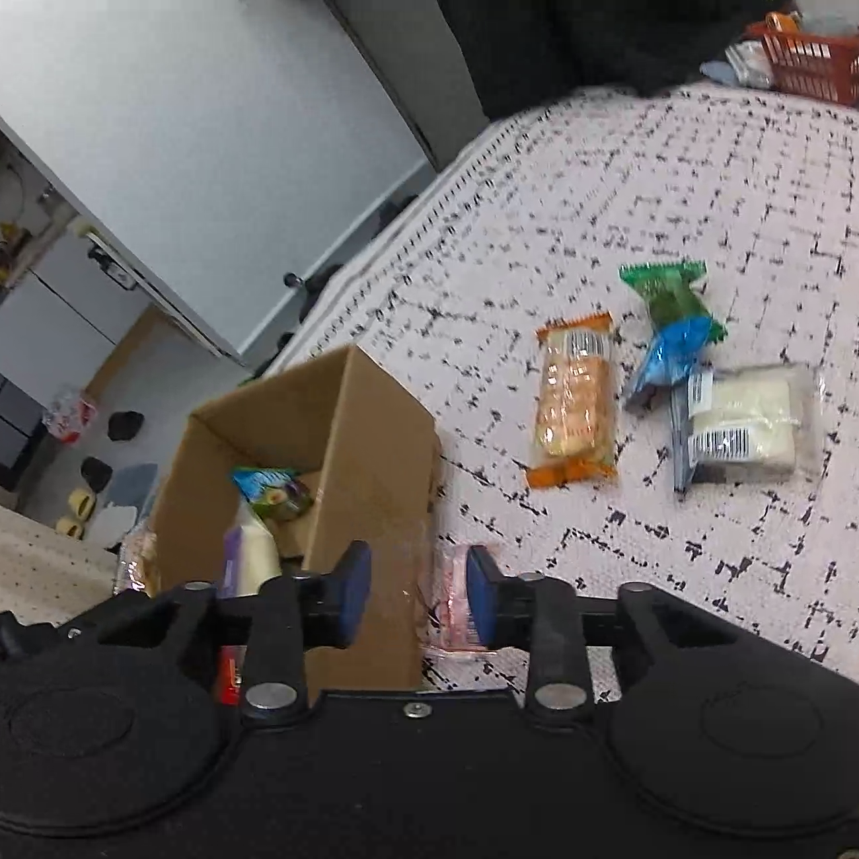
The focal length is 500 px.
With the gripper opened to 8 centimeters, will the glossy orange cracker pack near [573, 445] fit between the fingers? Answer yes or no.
yes
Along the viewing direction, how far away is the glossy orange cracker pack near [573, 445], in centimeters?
~24 centimeters
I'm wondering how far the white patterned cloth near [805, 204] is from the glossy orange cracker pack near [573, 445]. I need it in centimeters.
~26 centimeters
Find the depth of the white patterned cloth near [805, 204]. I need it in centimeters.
~24 centimeters
